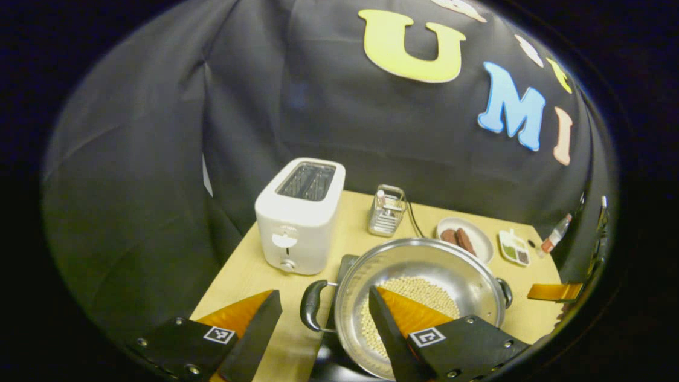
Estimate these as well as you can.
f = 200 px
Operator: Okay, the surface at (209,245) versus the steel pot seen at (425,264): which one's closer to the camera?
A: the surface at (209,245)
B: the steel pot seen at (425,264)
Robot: B
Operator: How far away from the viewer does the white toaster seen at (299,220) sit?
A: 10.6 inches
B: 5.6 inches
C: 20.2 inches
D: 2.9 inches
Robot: A
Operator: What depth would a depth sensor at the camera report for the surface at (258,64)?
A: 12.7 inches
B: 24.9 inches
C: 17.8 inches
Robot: C
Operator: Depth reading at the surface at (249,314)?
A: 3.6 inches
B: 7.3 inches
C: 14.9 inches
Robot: A
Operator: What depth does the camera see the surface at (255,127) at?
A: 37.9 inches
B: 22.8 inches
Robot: B
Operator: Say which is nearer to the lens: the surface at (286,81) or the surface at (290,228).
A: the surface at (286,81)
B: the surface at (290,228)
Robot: B
